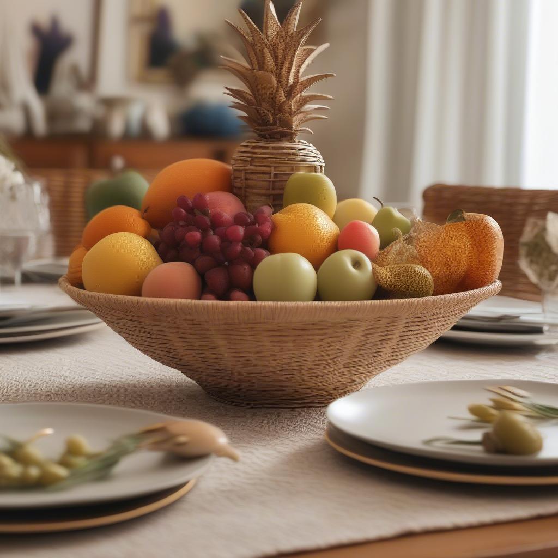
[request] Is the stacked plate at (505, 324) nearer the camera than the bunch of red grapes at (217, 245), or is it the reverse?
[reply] Going with the bunch of red grapes.
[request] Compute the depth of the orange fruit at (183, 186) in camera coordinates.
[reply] 140.1 cm.
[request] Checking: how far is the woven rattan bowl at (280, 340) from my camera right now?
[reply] I'd estimate 117.3 cm.
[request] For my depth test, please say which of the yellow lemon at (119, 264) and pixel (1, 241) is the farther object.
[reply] Pixel (1, 241) lies farther out.
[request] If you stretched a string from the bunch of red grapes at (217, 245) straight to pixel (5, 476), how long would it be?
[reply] It's about 36.8 cm.
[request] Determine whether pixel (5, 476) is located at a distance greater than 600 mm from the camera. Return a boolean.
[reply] True
